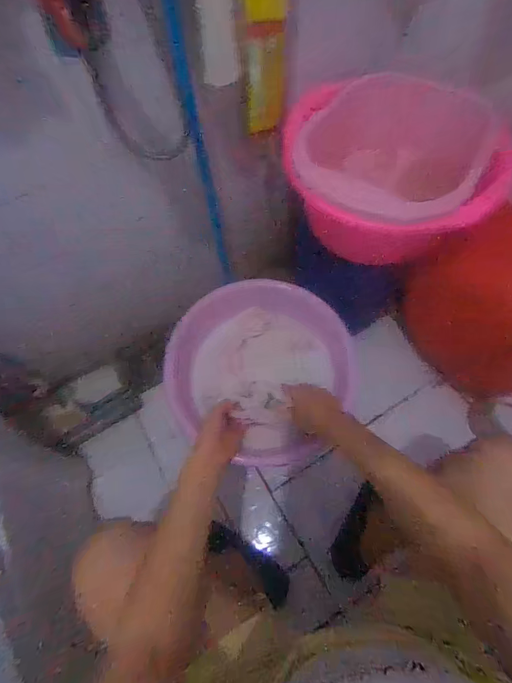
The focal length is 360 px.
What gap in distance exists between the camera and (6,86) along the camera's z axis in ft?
1.536

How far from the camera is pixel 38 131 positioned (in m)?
0.523

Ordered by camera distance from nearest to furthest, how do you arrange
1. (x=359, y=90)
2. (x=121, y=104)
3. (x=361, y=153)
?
(x=121, y=104)
(x=359, y=90)
(x=361, y=153)

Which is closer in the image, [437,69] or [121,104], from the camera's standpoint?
[121,104]

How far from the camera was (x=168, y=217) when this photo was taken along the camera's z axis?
68.5 cm

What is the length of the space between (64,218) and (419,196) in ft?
2.409

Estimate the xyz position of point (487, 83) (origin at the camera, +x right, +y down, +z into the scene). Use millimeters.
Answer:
(404, -452, 610)

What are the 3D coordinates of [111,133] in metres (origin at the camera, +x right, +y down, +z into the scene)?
(-0.236, -0.340, 0.574)

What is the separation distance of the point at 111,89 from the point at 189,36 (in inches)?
5.53

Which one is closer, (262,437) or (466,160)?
(262,437)

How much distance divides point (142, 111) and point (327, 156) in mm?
416

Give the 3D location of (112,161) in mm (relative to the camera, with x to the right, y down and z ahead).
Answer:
(-245, -307, 601)

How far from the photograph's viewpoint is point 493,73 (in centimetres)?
59.3

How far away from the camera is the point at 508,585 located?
1.405 feet

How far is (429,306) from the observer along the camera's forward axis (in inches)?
31.61

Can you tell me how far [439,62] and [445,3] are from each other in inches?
3.08

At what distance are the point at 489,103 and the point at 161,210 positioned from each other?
629 mm

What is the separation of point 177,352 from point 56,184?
0.343 meters

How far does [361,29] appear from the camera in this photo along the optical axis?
0.620 m

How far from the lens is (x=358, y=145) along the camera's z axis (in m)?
0.768

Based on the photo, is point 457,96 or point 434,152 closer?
point 457,96

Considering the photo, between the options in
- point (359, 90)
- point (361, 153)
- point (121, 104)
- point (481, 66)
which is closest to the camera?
point (121, 104)

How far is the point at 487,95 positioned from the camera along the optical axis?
2.043 feet
